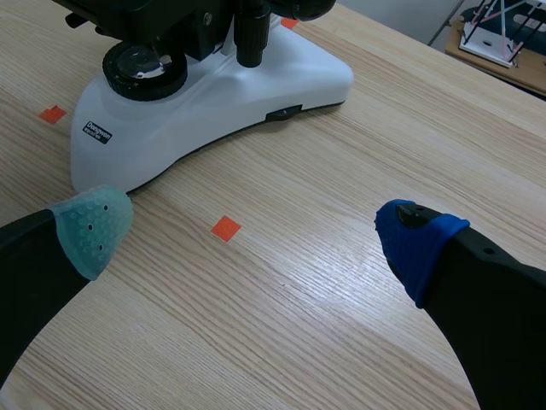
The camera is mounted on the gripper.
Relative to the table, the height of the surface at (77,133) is 5 cm.
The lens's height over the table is 28 cm.
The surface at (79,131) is 5 cm above the table.
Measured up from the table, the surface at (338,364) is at 0 cm.
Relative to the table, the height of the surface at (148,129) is 6 cm.
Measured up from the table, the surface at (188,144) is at 3 cm.
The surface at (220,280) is 0 cm above the table.
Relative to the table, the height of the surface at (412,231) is 19 cm.
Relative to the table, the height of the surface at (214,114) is 5 cm.
